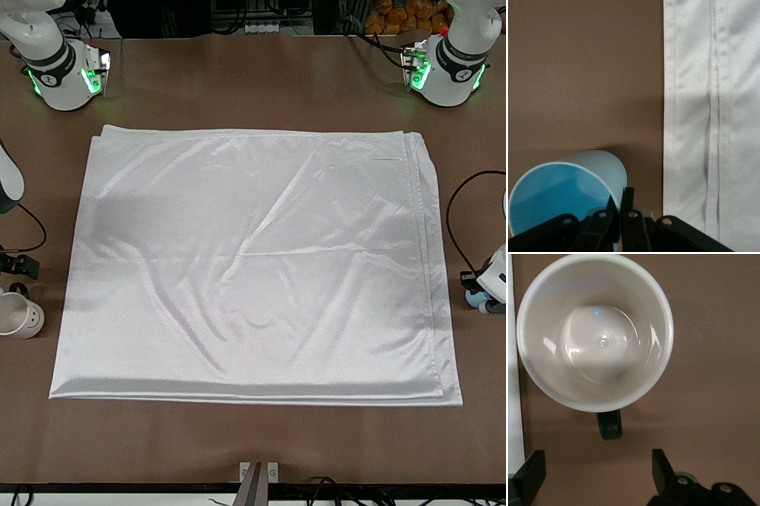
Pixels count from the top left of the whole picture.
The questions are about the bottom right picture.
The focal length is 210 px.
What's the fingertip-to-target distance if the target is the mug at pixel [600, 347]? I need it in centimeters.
The Euclidean distance from the gripper fingertips to the mug at pixel [600, 347] is 10.2 centimeters.
